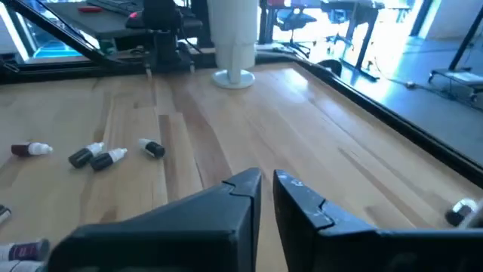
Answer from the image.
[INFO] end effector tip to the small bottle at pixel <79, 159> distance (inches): 13
